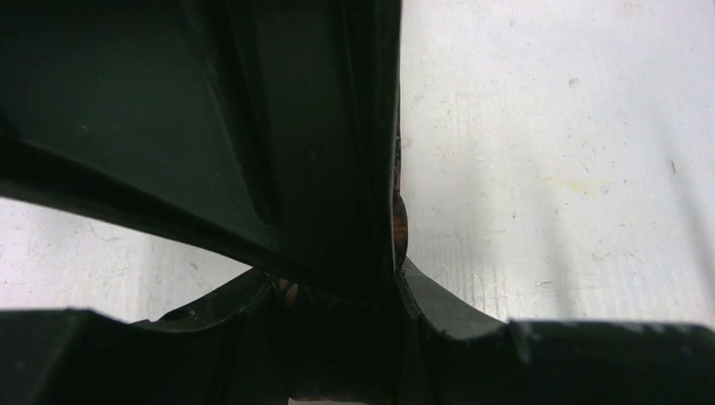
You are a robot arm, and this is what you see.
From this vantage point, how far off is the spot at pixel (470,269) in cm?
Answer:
The camera is separated from the spot at pixel (470,269) by 15.2 cm.
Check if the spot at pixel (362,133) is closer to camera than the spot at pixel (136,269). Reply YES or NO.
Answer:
YES.
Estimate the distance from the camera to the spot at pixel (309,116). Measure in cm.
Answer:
Relative to the camera, the spot at pixel (309,116) sits at a depth of 6.5 cm.
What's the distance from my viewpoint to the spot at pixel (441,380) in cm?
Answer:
The estimated depth of the spot at pixel (441,380) from the camera is 5.5 cm.
